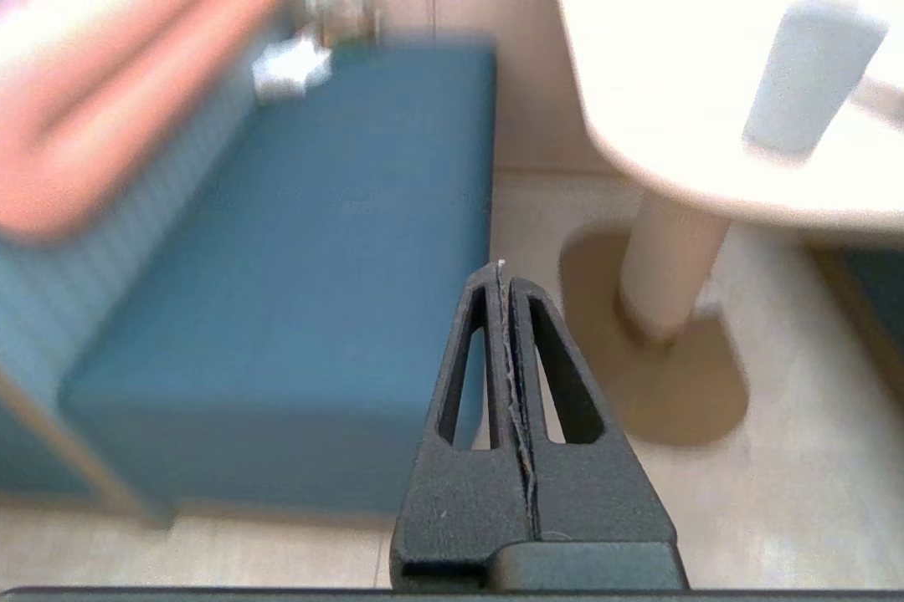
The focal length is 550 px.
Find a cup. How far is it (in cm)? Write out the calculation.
Position in the image: (812, 76)
Endpoints: (768, 56), (845, 100)
Apparent size = √((845 - 768)² + (100 - 56)²) = 89 px
Physical size ≈ 7.3 cm
Depth = focal length × physical size / apparent size = 550 × 7.3 / 89 = 45.1 cm
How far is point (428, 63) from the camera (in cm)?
128.3
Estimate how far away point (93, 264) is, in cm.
71.3
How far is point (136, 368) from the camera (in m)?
0.681
